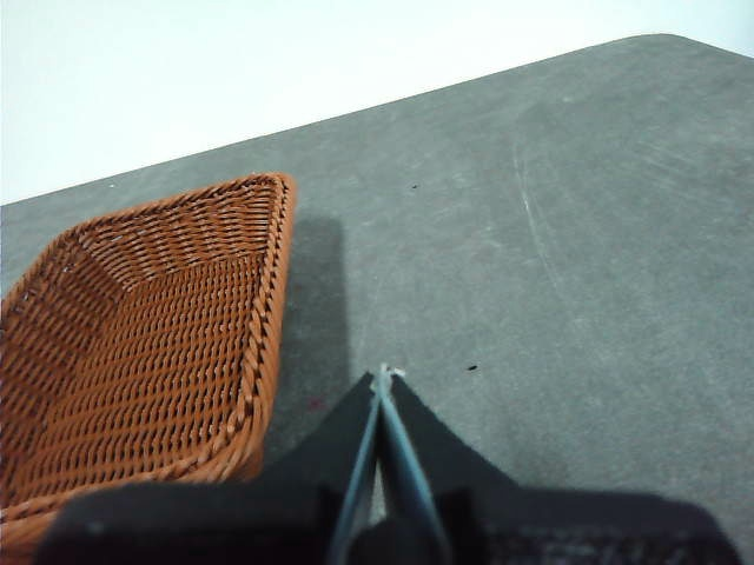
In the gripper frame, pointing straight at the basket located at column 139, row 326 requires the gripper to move down.
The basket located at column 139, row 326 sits 0.293 m from the gripper's fingertips.
